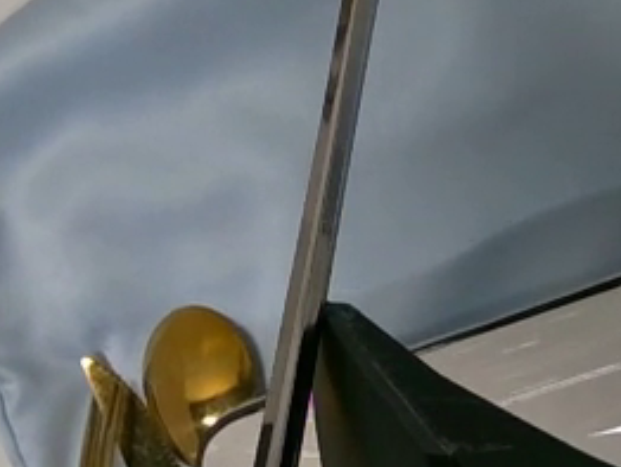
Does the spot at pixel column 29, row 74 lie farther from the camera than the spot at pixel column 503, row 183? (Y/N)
Y
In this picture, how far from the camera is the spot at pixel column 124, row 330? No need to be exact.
Around 28 cm
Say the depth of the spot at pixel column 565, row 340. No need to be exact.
Around 21 cm
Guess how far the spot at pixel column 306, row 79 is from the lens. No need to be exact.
Around 24 cm
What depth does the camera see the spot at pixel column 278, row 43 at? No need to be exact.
Around 24 cm
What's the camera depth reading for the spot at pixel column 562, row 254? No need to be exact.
Around 23 cm
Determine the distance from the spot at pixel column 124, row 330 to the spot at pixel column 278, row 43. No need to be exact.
Around 10 cm
